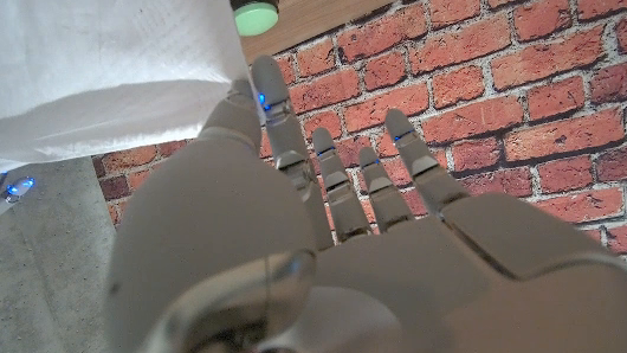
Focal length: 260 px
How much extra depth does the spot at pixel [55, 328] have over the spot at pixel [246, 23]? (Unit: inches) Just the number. 15
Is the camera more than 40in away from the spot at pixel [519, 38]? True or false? False
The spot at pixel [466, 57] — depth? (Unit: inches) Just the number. 20
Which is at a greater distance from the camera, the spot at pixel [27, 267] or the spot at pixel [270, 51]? spot at pixel [27, 267]
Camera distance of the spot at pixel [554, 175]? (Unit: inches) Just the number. 20
